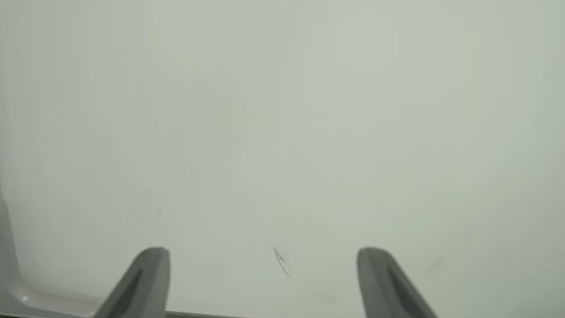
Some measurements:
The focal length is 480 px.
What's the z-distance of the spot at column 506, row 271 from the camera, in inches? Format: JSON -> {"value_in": 30.7}
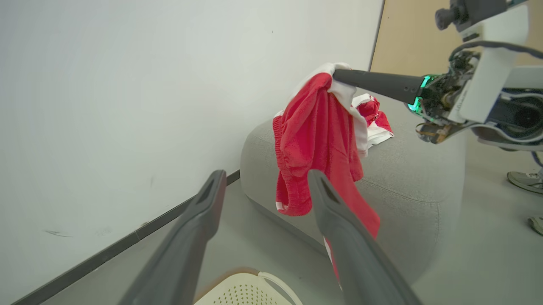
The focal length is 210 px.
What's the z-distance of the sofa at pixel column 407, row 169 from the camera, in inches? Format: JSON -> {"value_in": 16.0}
